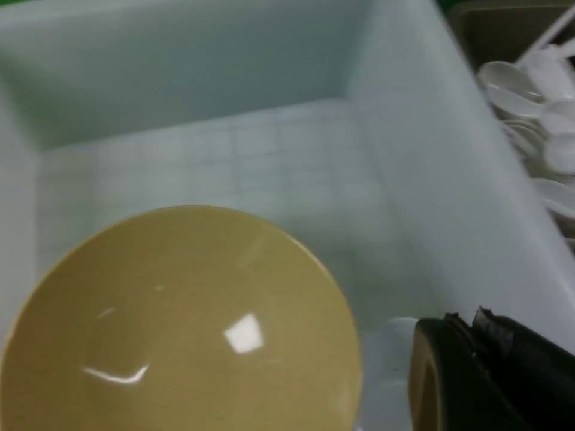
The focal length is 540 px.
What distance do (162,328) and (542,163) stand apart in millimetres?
343

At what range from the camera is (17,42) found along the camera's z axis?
0.458 m

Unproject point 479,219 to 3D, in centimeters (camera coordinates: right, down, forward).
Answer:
(14.2, 0.3, 41.2)

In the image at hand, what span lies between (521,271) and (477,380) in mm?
303

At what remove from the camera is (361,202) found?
54.5 cm

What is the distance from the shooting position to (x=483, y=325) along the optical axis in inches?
4.39

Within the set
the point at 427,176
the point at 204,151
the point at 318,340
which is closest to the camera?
the point at 318,340

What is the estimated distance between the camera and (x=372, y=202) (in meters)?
0.546

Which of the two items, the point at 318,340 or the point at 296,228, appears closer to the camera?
the point at 318,340

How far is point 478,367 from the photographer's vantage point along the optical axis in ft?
0.319

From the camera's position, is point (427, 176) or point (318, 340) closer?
point (318, 340)

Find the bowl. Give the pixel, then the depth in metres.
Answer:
[181, 323], 0.414 metres

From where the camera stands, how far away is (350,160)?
1.882ft

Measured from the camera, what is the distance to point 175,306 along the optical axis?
1.354 ft

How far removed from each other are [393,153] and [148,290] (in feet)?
0.899

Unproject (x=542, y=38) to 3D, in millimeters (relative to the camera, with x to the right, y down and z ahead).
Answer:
(270, -188, 596)

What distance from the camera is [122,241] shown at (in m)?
0.386

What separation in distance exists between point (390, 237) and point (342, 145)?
0.393ft
